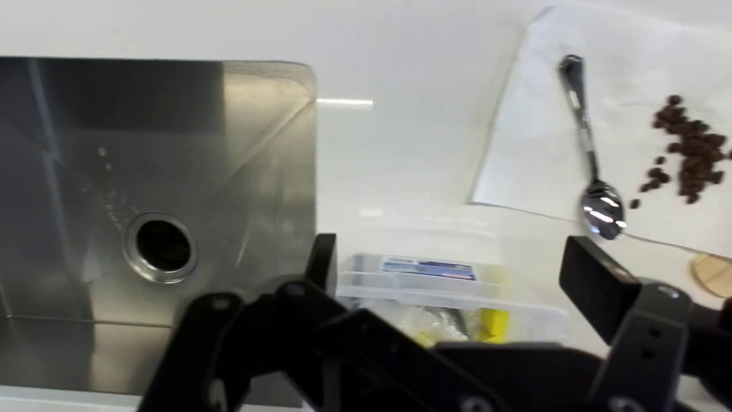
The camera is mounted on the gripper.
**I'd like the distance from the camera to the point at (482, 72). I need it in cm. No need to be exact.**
37

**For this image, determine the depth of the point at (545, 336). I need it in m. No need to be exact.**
0.44

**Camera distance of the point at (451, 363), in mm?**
80

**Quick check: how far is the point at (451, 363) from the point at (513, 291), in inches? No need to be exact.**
14

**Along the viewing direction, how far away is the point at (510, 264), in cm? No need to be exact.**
41

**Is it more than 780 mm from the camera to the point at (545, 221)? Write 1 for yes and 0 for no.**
0

